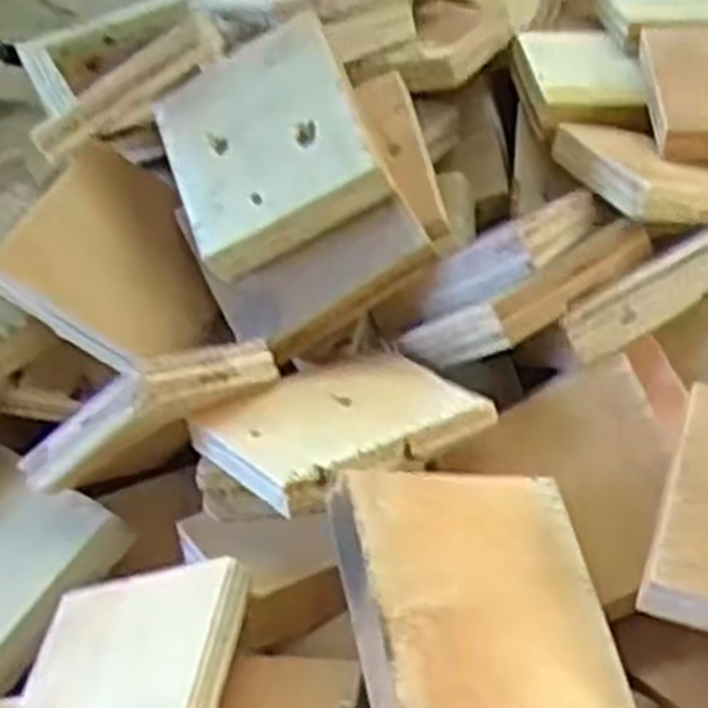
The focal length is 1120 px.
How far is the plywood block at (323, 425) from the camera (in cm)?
43.1
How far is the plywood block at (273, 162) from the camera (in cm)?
48.2
